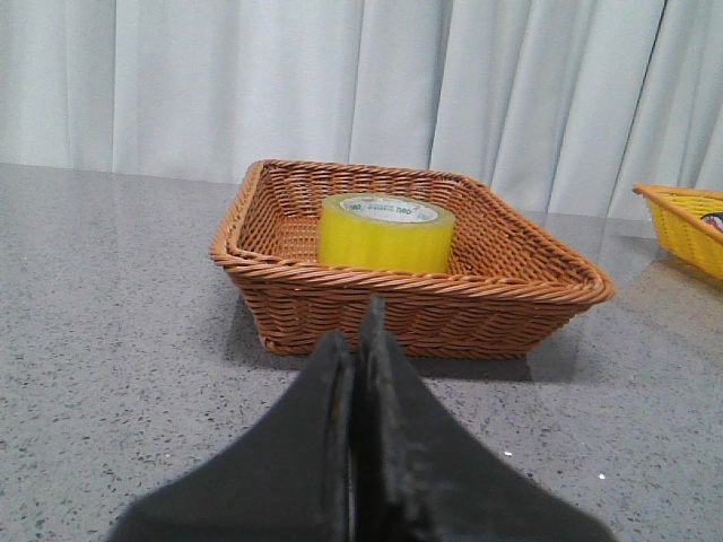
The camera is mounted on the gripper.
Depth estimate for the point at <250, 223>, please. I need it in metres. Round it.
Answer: 0.40 m.
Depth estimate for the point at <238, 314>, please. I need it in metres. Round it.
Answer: 0.38 m.
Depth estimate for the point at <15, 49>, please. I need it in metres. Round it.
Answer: 0.68 m.
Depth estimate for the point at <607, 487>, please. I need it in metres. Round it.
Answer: 0.25 m.
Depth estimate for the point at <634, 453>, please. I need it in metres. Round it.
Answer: 0.28 m.
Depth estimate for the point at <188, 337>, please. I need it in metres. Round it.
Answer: 0.34 m.
